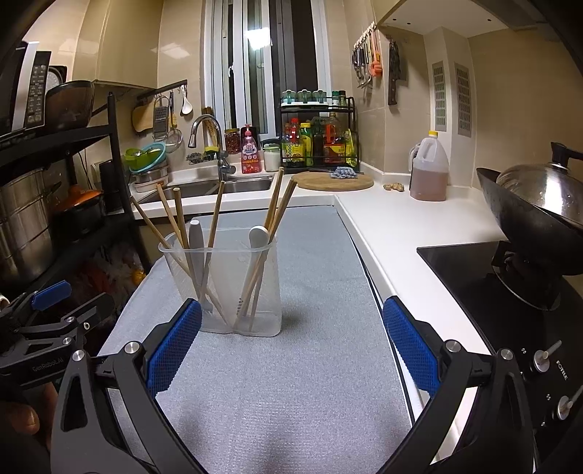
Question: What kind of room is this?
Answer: A kitchen

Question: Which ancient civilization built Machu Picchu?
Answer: The Inca built Machu Picchu in the 15th century.

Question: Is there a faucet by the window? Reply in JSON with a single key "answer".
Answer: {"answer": "yes"}

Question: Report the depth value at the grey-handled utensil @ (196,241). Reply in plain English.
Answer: I'd say 9.4 inches.

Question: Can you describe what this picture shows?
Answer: A black gripper with blue pads reaches toward a grey surface holding a clear container of sticks and grey-handled utensils, with a sink, bottles and a large wok around it.

